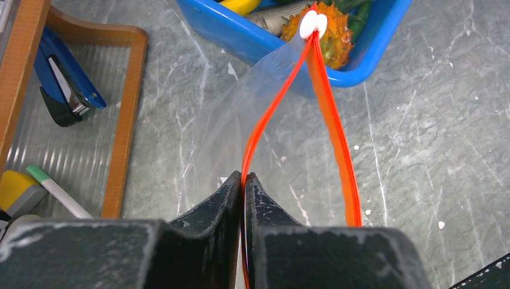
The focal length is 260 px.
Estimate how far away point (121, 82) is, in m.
0.400
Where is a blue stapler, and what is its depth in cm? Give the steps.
Position in the image: (71, 96)
Edge pixels: (40, 91), (78, 64)
Size in the image = sqrt((78 - 40)^2 + (91 - 64)^2) = 47 px
True size ≈ 6.1 cm
Depth = focal length * true size / size in the image = 260 * 6.1 / 47 = 33.7 cm
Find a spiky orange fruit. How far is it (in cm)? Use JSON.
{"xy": [337, 46], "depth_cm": 31.9}
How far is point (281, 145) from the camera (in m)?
0.387
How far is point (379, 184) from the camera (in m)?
0.378
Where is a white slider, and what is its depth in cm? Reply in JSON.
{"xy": [314, 21], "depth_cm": 13.4}
